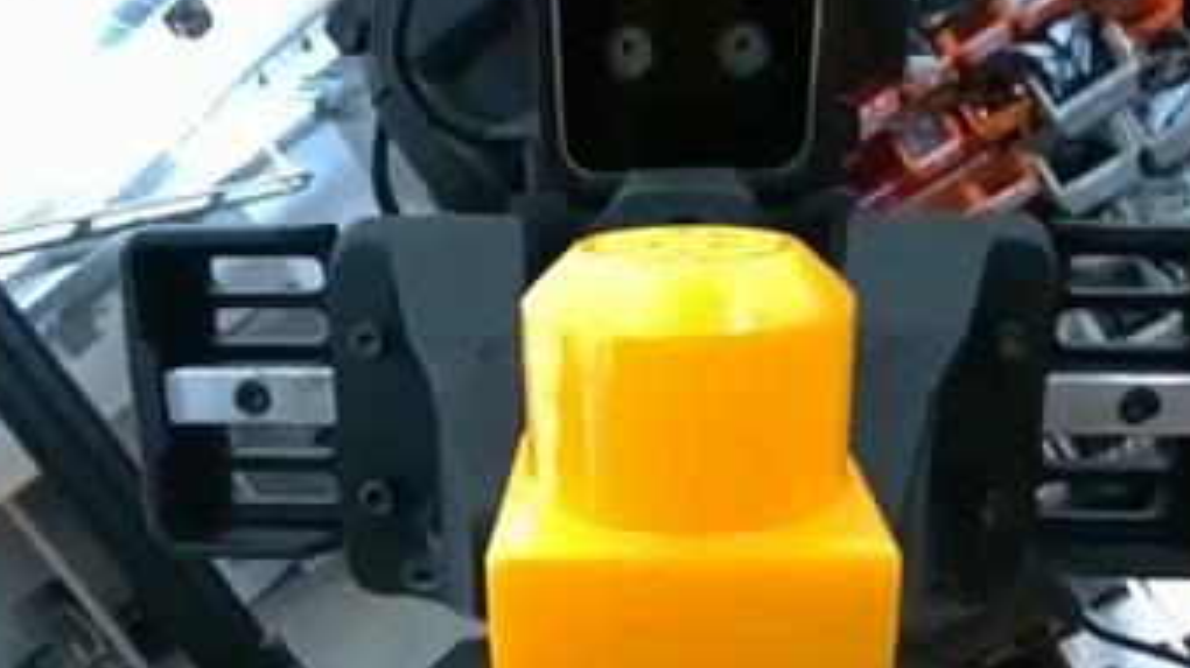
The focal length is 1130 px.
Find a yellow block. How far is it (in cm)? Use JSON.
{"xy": [694, 561], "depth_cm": 8.5}
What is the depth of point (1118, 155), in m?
1.89
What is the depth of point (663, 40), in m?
0.19
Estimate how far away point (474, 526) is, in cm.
12.8
